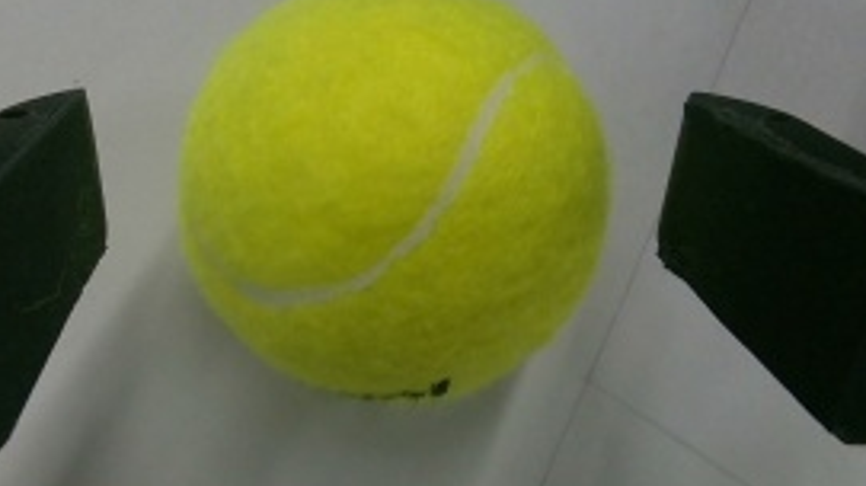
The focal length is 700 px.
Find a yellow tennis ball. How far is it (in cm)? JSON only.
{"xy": [391, 190], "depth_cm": 8.0}
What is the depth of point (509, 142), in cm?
8.4
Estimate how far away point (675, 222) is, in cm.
9.3
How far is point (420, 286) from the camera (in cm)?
8.2
